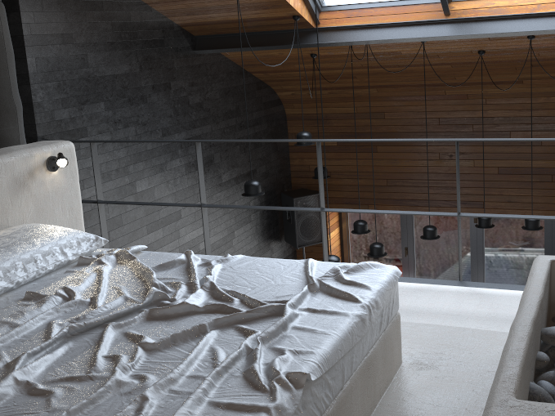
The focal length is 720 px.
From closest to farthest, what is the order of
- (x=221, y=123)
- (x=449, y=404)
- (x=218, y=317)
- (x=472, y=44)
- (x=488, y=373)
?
(x=218, y=317) < (x=449, y=404) < (x=488, y=373) < (x=472, y=44) < (x=221, y=123)

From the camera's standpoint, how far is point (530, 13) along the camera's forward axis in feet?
20.4

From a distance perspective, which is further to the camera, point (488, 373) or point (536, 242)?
point (536, 242)

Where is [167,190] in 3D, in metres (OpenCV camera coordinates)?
(-1.10, -0.18, 7.35)

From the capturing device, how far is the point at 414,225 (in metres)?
9.98

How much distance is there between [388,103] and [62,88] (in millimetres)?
4513

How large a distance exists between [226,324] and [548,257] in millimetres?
1489

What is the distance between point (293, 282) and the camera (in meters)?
2.93

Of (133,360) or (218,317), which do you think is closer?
(133,360)

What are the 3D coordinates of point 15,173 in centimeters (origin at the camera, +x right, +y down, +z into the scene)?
(-132, -18, 373)

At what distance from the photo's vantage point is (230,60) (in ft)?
27.6

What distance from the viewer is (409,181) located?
9.35 meters

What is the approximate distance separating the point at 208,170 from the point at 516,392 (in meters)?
6.24

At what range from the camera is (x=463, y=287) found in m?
4.47

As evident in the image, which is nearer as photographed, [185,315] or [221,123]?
[185,315]

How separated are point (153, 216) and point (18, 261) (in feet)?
13.1

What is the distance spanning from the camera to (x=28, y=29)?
219 inches

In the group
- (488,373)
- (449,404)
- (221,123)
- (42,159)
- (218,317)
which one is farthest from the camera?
(221,123)

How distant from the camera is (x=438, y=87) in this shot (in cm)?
862

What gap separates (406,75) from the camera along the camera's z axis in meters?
8.37

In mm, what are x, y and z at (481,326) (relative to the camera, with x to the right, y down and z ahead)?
(1101, 638, 3887)

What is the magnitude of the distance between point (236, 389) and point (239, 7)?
15.3 feet

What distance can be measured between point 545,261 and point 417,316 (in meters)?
1.15
